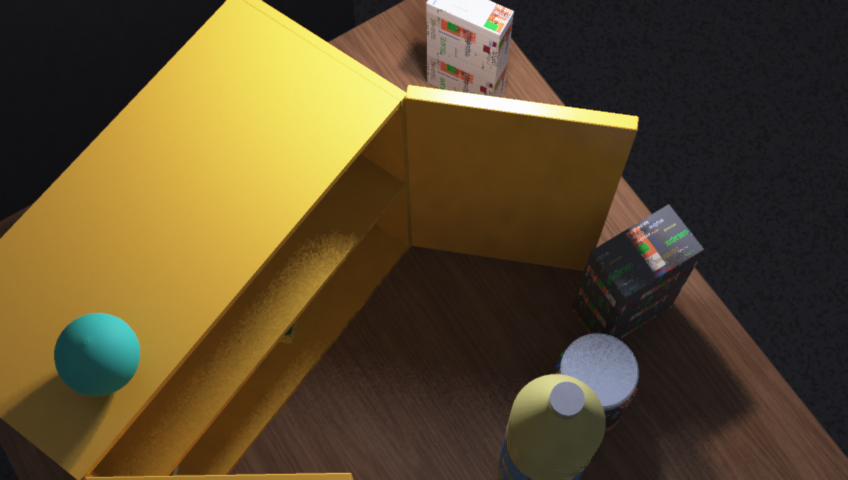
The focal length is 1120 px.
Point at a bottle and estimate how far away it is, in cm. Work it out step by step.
Pixel: (552, 430)
Opposite edges: (508, 421), (599, 444)
Span in pixels = sqrt((599 - 508)^2 + (444 - 421)^2) = 94 px
True span ≈ 8.5 cm
Depth = focal length * true span / span in pixels = 1120 * 8.5 / 94 = 101.3 cm
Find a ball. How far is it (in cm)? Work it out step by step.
Pixel: (97, 354)
Opposite edges: (54, 354), (139, 354)
Span in pixels = 139 - 54 = 85 px
True span ≈ 6.5 cm
Depth = focal length * true span / span in pixels = 1120 * 6.5 / 85 = 85.6 cm
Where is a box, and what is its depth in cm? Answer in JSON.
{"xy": [636, 274], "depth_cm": 115.3}
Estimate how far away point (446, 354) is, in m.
1.31
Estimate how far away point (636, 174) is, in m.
2.36
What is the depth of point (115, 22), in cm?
176.1
